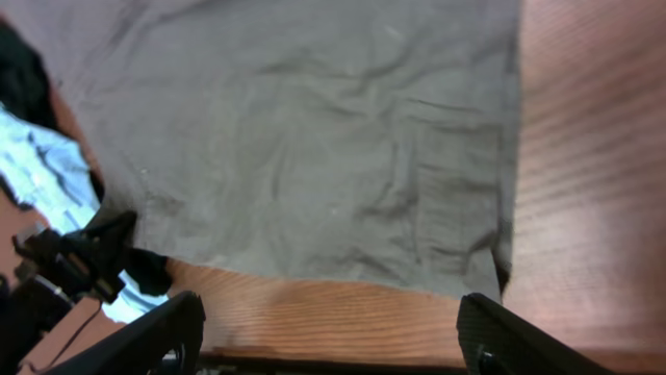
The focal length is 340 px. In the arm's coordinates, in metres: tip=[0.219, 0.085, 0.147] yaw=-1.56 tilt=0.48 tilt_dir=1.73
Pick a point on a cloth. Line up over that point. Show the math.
Cloth: pixel (299, 123)
Where the gripper would land: (442, 139)
Error right in the image ≈ -0.110 m
Error up in the image ≈ -0.009 m, after correcting for the viewing angle (in raw pixels, the point is above the landing spot)
Image right, in the arm's axes = (cos(yaw), sin(yaw)) = (cos(-1.56), sin(-1.56)) = (0.011, -1.000)
Image up, in the arm's axes = (-sin(yaw), cos(yaw)) = (1.000, 0.011)
Move = error right · image right + error up · image up = -0.110 · (0.011, -1.000) + (-0.009) · (1.000, 0.011) = (-0.010, 0.110) m
Goal = tip + move = (0.219, 0.085) + (-0.010, 0.110) = (0.209, 0.195) m
Length of the move = √((-0.010)² + 0.110²) = 0.110 m
Lined up before moving (within 0.02 m)? 0.110 ≥ 0.02, so no
